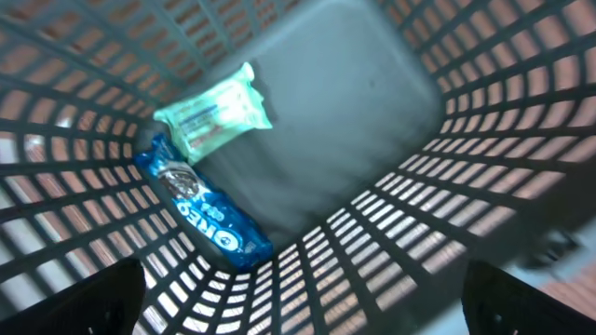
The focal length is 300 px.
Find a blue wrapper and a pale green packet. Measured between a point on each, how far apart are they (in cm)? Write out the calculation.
Blue wrapper: pixel (206, 206), depth ≈ 35.4 cm
Pale green packet: pixel (209, 117), depth ≈ 34.6 cm
Difference in the image plane ≈ 10.2 cm
Depth difference = 35.4 − 34.6 = 0.8 cm
Straight-line distance = √(difference in the image plane² + depth difference²) = √(10.2² + 0.8²) = 10.2 cm
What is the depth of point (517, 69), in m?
0.261
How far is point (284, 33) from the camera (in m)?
0.377
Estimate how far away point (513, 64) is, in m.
0.263
